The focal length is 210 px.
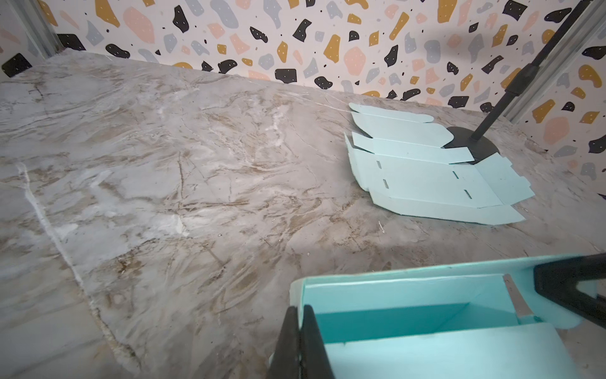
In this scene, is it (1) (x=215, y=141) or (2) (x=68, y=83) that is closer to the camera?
(1) (x=215, y=141)

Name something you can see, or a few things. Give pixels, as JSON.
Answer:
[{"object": "half-folded teal paper box", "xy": [426, 295]}]

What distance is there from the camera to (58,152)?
286 millimetres

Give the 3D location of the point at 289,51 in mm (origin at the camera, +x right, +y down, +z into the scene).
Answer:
(-23, -339, 521)

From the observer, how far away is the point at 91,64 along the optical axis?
44.5 cm

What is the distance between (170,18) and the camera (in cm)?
46.7

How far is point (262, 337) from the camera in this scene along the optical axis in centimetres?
18.8

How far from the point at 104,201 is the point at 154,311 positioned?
146 mm

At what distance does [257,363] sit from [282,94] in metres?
0.472

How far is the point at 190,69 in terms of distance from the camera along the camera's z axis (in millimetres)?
502

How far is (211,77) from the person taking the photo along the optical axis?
48.9cm

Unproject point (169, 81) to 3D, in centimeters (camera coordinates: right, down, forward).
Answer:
(-27.3, -23.2, 44.8)

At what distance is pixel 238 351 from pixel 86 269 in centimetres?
16.3

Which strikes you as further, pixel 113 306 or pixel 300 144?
pixel 300 144

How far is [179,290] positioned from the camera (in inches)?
7.96

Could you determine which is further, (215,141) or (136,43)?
(136,43)

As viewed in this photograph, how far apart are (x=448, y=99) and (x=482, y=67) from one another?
0.302ft

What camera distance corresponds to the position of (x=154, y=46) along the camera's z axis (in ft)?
1.641
